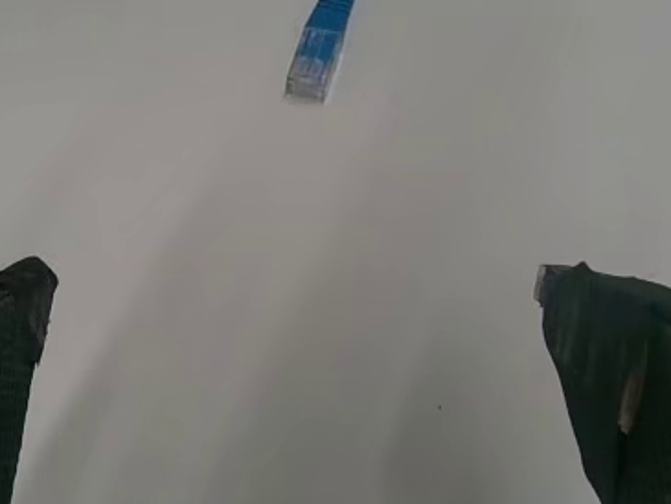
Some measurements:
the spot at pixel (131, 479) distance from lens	15.8cm
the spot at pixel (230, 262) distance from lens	18.1cm
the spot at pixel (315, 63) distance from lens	20.1cm
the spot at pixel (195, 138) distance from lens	19.5cm
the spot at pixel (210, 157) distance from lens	19.3cm
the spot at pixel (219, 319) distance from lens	17.5cm
